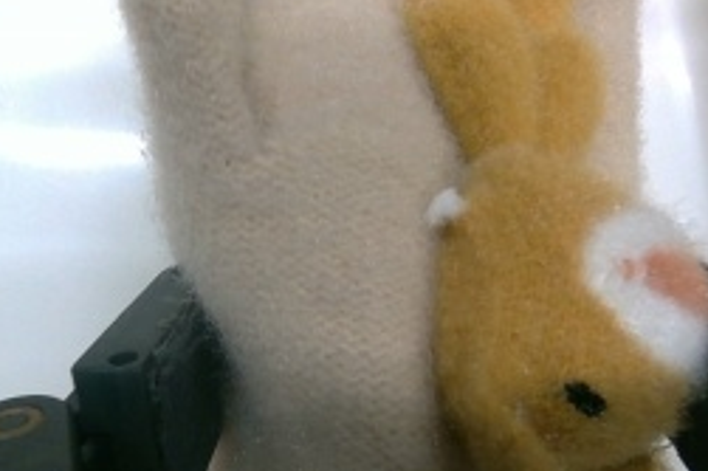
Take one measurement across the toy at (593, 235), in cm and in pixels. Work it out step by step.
Actual size ≈ 2.7 cm
Endpoints: (440, 249), (676, 228)
Apparent size = √((676 − 440)² + (249 − 228)²) = 237 px
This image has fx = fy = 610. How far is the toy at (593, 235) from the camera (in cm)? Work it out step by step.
Depth = focal length × actual size / apparent size = 610 × 2.7 / 237 = 6.9 cm
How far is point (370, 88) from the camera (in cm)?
7.6
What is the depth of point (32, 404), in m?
0.074
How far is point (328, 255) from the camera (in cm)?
7.4
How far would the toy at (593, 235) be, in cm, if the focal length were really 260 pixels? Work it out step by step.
Depth = focal length × actual size / apparent size = 260 × 2.7 / 237 = 3.0 cm
